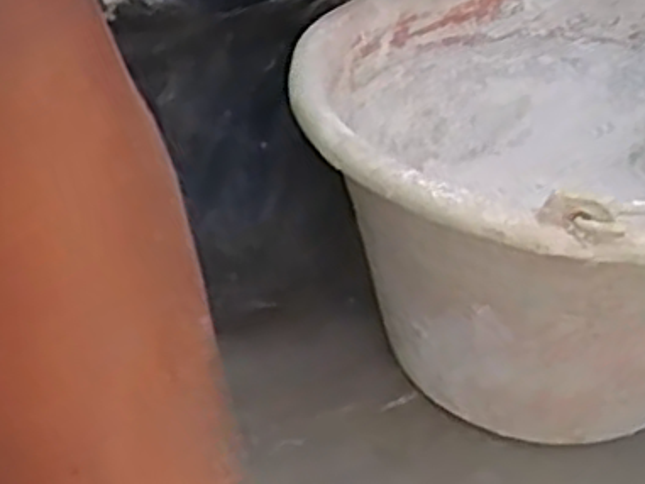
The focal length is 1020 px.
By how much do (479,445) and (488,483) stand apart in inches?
0.73

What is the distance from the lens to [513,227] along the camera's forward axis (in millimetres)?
345

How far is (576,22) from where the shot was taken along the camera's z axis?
1.784ft

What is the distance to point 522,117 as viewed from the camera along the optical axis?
556 mm

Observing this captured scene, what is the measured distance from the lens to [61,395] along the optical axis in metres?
0.224

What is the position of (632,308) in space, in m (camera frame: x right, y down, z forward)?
(0.118, 0.025, 0.381)

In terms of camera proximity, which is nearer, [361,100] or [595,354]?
[595,354]

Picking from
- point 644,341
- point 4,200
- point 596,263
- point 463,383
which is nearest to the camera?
point 4,200

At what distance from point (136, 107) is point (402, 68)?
30.0 cm

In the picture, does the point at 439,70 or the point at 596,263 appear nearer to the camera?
the point at 596,263

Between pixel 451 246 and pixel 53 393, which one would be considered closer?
pixel 53 393

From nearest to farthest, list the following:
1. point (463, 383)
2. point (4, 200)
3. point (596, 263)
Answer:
point (4, 200) < point (596, 263) < point (463, 383)

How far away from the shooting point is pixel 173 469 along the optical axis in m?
0.230

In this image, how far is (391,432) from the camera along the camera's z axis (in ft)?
1.590

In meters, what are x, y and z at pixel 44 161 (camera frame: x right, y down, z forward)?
(-0.059, -0.017, 0.221)

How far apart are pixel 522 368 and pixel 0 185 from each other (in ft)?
0.889

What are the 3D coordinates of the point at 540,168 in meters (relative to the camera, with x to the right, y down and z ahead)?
(0.120, -0.040, 0.553)

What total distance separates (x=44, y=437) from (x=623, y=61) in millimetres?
408

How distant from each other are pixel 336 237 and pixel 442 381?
0.083 metres

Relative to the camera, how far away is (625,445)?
1.550 feet

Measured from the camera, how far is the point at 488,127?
556mm

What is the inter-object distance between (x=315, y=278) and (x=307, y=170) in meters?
0.057

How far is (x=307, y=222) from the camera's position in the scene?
0.487m
